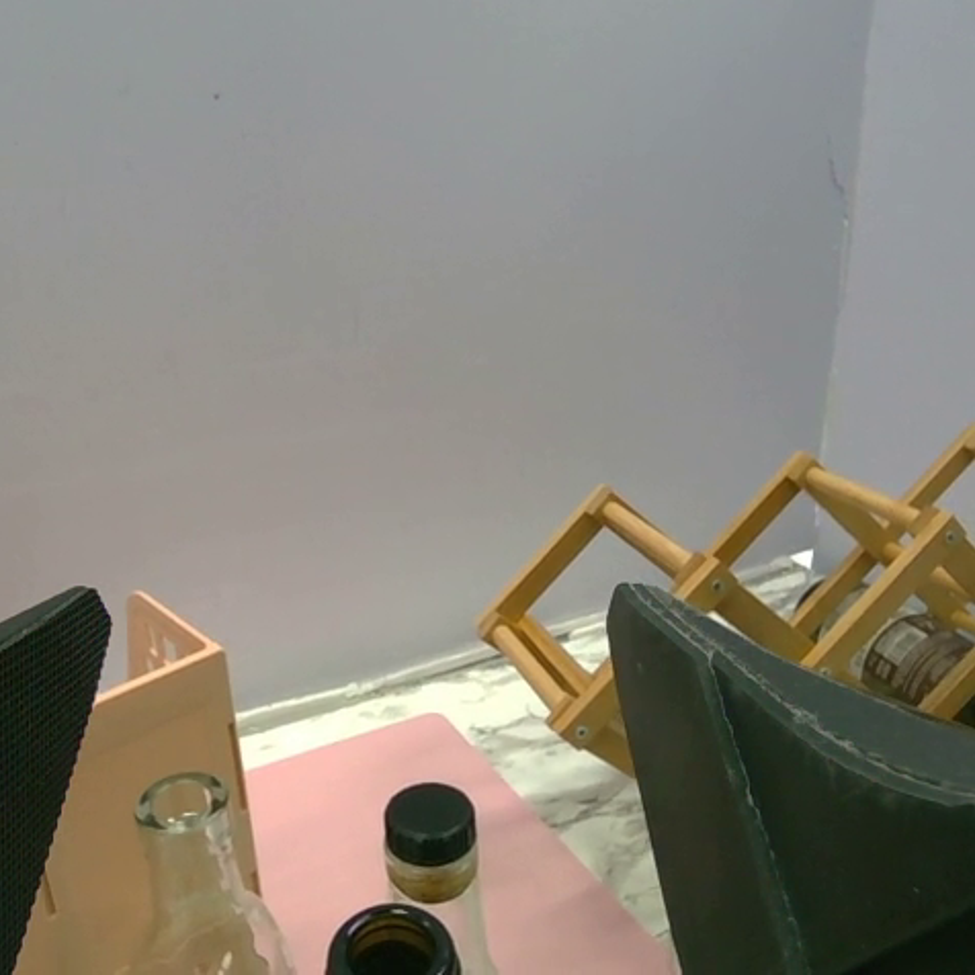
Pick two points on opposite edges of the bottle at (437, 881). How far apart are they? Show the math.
Actual size ≈ 2.7 cm
Opposite edges: (391, 888), (478, 876)
Size in pixels = sqrt((478 - 391)^2 + (888 - 876)^2) = 88 px
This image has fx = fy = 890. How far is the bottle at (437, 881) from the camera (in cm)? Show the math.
Depth = focal length * actual size / size in pixels = 890 * 2.7 / 88 = 27.3 cm
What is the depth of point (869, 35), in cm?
81.2
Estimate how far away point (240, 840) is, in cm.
36.0
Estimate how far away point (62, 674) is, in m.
0.130
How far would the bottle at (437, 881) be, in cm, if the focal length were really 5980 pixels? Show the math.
Depth = focal length * actual size / size in pixels = 5980 * 2.7 / 88 = 183.5 cm
